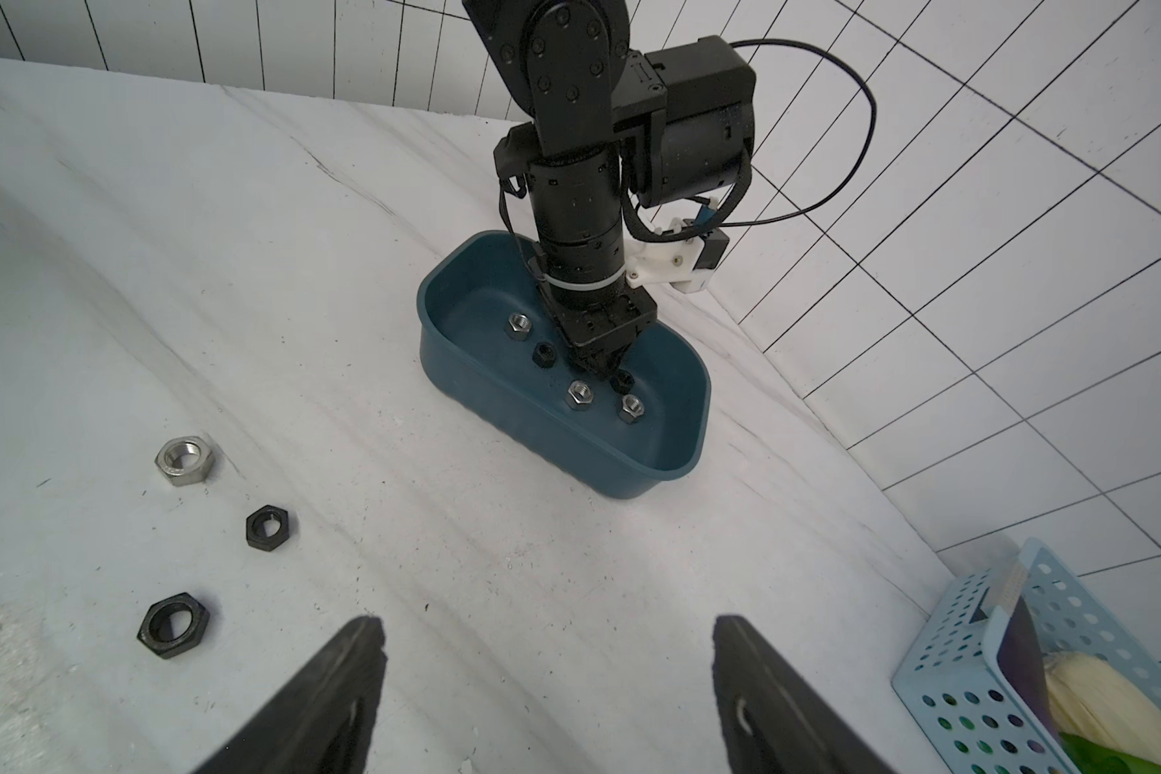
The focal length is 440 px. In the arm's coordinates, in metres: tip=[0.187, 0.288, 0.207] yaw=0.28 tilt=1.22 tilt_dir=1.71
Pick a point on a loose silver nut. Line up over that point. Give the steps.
Loose silver nut: pixel (184, 460)
Going straight down, the gripper lands at: (417, 737)
Error right in the picture ≈ -0.164 m
Error up in the picture ≈ 0.118 m
Picture right, in the arm's axes = (cos(yaw), sin(yaw)) = (cos(0.28), sin(0.28)) = (0.961, 0.276)
Picture up, in the arm's axes = (-sin(yaw), cos(yaw)) = (-0.276, 0.961)
Move = error right * picture right + error up * picture up = -0.164 * (0.961, 0.276) + 0.118 * (-0.276, 0.961) = (-0.190, 0.068) m
Target = tip + move = (0.187, 0.288) + (-0.190, 0.068) = (-0.003, 0.356) m
Distance to move = sqrt((-0.190)^2 + 0.068^2) = 0.202 m
Lined up already (within 0.02 m)? 0.202 >= 0.02, so no
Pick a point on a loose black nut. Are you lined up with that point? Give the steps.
Loose black nut: pixel (268, 528)
Going straight down, the gripper lands at: (417, 737)
Error right in the picture ≈ -0.107 m
Error up in the picture ≈ 0.089 m
Picture right, in the arm's axes = (cos(yaw), sin(yaw)) = (cos(0.28), sin(0.28)) = (0.961, 0.276)
Picture up, in the arm's axes = (-sin(yaw), cos(yaw)) = (-0.276, 0.961)
Move = error right * picture right + error up * picture up = -0.107 * (0.961, 0.276) + 0.089 * (-0.276, 0.961) = (-0.127, 0.056) m
Target = tip + move = (0.187, 0.288) + (-0.127, 0.056) = (0.060, 0.344) m
Distance to move = sqrt((-0.127)^2 + 0.056^2) = 0.139 m
Lined up (within 0.02 m)? 0.139 >= 0.02, so no
